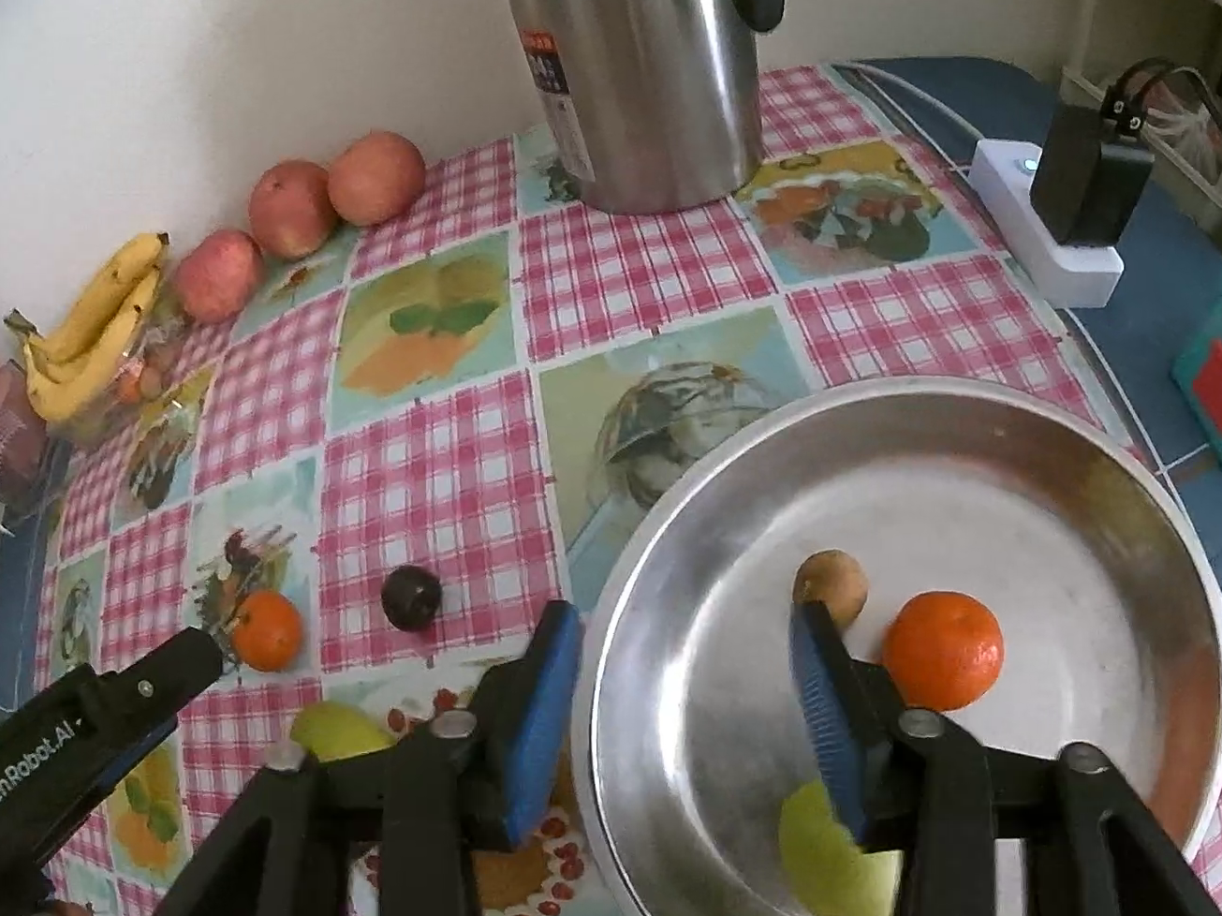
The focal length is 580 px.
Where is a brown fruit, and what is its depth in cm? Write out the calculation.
Location: (832, 586)
Edge pixels: (801, 565), (864, 605)
Size in the image = √((864 − 801)² + (605 − 565)²) = 75 px
Actual size ≈ 2.5 cm
Distance from the camera = focal length × actual size / size in the image = 580 × 2.5 / 75 = 19.3 cm
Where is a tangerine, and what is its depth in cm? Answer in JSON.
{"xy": [944, 650], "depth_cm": 15.4}
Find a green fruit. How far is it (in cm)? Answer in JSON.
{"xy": [825, 865], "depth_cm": 12.6}
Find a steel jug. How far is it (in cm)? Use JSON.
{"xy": [638, 13], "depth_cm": 20.4}
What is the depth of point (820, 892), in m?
0.124
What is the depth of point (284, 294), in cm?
34.2
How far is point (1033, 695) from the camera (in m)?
0.170
